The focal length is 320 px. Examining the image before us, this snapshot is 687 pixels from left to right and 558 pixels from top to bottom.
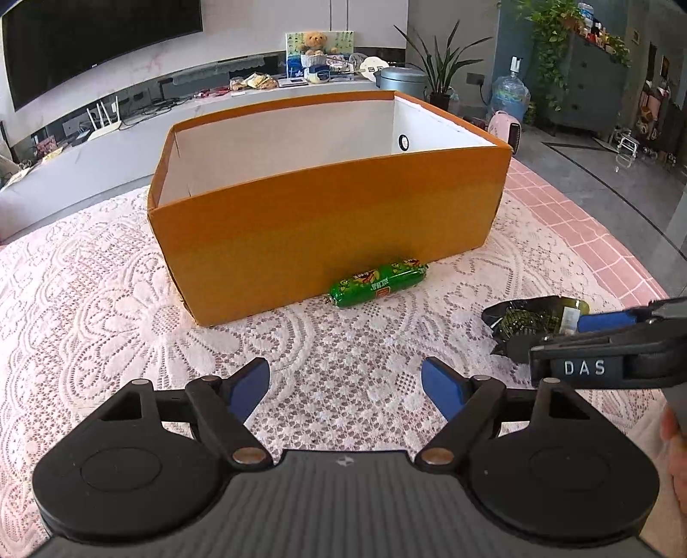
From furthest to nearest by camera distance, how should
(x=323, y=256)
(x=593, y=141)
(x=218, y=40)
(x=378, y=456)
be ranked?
(x=593, y=141)
(x=218, y=40)
(x=323, y=256)
(x=378, y=456)

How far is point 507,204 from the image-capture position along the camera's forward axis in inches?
15.25

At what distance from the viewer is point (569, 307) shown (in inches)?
8.43

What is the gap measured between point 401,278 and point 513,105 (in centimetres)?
230.2

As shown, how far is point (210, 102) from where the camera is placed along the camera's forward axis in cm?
127.4

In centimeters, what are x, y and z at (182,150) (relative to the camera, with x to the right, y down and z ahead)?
(-19.0, -15.9, 31.5)

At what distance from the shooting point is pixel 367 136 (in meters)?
0.40

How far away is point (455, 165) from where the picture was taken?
0.743ft

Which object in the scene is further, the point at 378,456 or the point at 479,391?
the point at 479,391

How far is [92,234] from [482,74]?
98.50 inches

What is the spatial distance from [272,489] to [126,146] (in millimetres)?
1756

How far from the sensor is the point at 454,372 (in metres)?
0.12

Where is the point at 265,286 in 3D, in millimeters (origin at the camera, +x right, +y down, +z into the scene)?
(-61, -1, 238)

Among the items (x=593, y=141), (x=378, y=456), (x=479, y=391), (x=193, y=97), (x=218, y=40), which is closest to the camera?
(x=378, y=456)

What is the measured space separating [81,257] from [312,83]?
58.92 inches

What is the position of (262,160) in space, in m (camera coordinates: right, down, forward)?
(-0.104, -0.159, 0.370)

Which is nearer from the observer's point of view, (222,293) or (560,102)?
(222,293)

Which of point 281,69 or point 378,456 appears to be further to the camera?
point 281,69

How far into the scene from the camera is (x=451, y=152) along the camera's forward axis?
0.711ft

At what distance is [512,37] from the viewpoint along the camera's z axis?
157.6cm

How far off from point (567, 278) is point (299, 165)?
355mm

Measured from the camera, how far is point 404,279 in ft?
0.86

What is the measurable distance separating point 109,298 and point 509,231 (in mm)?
450
